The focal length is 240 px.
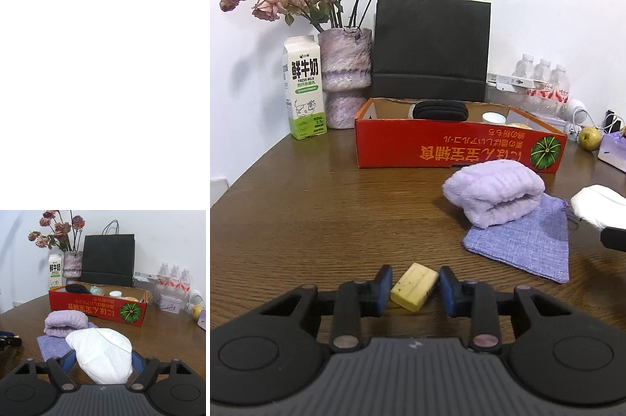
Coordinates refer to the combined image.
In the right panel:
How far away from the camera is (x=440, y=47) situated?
0.43 meters

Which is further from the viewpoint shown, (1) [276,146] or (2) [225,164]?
(2) [225,164]

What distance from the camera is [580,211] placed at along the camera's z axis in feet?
0.57

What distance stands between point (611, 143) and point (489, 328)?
2.052 feet

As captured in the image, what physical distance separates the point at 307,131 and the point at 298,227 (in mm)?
328

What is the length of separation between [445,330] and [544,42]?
76.4cm

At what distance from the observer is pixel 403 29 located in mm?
407

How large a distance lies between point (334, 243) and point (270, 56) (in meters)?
0.62

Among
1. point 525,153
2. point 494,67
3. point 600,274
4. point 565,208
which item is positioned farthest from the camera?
point 494,67

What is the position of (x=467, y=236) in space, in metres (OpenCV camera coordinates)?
(0.044, 0.025, 0.206)

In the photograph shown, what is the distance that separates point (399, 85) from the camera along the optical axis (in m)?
0.47

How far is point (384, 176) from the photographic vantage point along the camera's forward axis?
31.0cm

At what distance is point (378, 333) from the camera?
0.438 ft

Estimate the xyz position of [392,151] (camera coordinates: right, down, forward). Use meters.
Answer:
(-0.034, -0.077, 0.316)

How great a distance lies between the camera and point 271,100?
1.776 ft

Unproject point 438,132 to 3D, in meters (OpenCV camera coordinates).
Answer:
(0.026, -0.100, 0.305)

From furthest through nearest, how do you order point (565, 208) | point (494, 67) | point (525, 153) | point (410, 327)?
point (494, 67) → point (525, 153) → point (565, 208) → point (410, 327)

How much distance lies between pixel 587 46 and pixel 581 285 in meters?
0.80

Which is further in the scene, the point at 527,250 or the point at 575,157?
the point at 575,157

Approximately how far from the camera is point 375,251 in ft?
0.64

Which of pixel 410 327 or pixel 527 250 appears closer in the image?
pixel 410 327

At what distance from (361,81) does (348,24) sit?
16.8 centimetres

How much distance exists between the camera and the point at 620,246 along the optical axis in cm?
14.1
